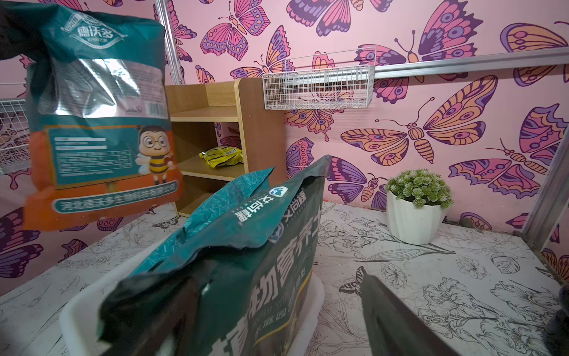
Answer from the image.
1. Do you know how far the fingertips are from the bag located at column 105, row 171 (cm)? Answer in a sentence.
I'd put it at 25.1 cm.
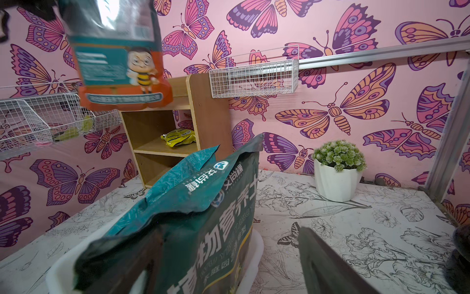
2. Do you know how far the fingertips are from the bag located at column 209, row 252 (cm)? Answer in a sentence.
I'd put it at 6.7 cm.
